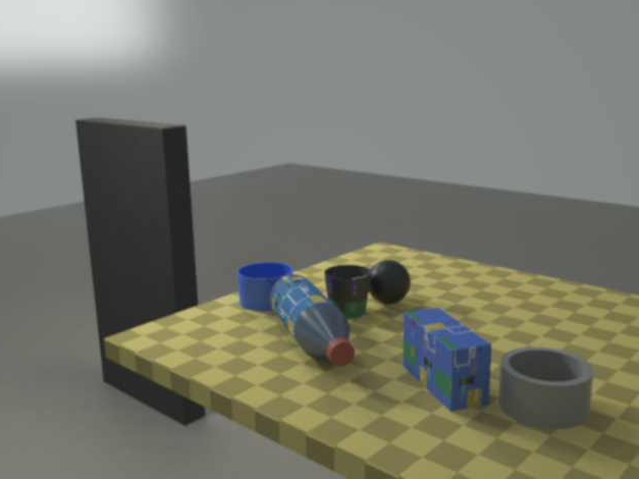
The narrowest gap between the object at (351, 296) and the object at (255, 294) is 56mm.
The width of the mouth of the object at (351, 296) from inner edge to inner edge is 66mm.
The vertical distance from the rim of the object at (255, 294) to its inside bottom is 48mm.
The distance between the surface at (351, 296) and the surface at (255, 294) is 145mm.
